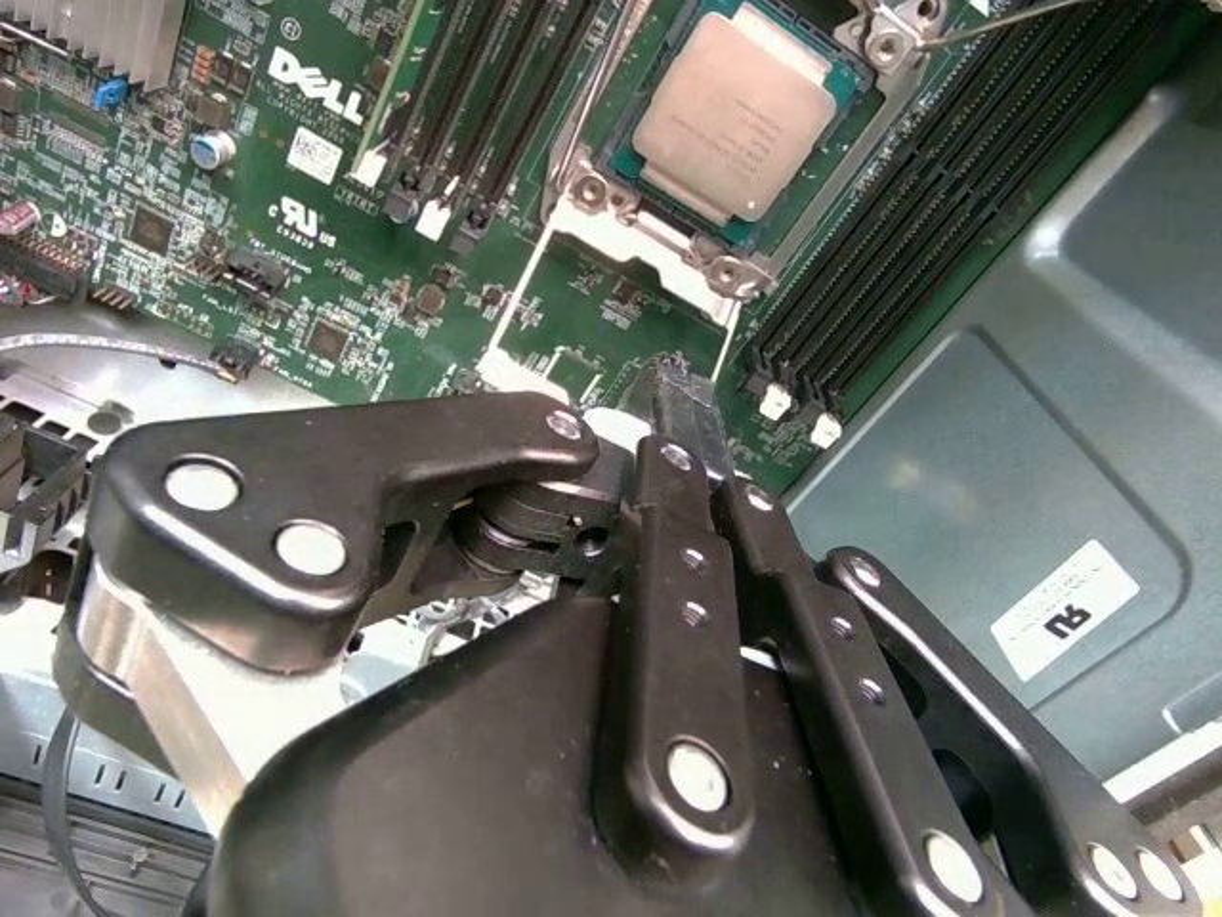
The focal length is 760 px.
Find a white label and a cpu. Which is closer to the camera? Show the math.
White label: at (1066, 608), depth ≈ 15.6 cm
Cpu: at (736, 115), depth ≈ 19.6 cm
Comparison: 15.6 < 19.6
Answer: white label
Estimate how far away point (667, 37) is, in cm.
19.2
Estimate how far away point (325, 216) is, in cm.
22.2
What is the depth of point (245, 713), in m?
0.067
